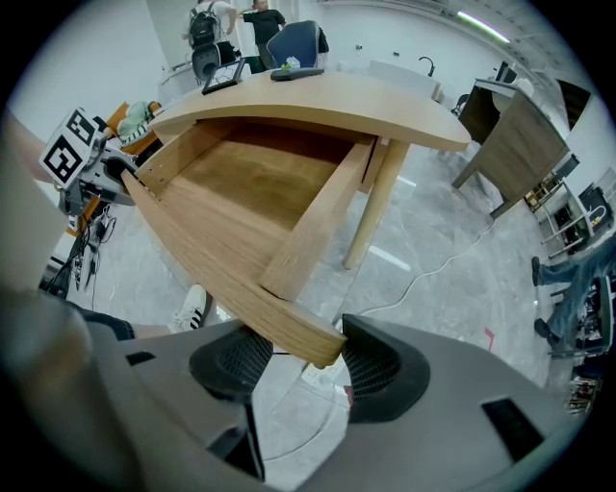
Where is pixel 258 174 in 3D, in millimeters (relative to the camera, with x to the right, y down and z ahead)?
(-61, -86, 165)

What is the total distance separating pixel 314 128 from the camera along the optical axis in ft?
0.68

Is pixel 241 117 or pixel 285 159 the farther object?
pixel 241 117

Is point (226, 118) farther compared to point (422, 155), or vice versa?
point (422, 155)

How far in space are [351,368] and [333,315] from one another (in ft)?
1.29

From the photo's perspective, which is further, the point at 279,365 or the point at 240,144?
the point at 279,365

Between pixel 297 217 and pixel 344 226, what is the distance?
1.474 feet

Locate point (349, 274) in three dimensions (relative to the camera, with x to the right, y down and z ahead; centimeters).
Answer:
(14.6, 10.7, 48.4)

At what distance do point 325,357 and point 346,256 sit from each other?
39.7cm

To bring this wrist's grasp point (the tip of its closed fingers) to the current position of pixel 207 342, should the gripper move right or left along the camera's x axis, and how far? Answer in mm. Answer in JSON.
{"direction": "left", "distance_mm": 36}

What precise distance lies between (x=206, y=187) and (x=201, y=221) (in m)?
0.05

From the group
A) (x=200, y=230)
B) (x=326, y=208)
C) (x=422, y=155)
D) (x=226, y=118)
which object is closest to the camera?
(x=326, y=208)

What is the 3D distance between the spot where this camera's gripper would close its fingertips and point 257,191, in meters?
0.13

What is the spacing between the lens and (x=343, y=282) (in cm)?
47.3

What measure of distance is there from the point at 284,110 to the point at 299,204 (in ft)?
0.33

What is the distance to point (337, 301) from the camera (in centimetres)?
45.0

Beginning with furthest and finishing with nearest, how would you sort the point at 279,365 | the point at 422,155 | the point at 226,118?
1. the point at 422,155
2. the point at 279,365
3. the point at 226,118

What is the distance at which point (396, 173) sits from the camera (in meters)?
0.18

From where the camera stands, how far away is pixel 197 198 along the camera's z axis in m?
0.15

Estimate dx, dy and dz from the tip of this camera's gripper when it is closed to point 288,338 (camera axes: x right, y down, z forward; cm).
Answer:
(-0.3, -0.5, -4.2)

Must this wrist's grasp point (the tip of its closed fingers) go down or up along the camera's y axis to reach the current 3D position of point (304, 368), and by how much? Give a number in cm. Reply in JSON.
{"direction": "down", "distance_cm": 33.4}

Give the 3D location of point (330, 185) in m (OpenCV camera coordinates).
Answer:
(0.017, -0.043, 0.102)

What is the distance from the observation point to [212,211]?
5.78 inches

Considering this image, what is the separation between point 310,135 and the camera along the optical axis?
19.9cm

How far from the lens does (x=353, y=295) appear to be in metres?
0.46

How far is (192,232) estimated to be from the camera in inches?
5.37

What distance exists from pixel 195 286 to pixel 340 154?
1.929ft
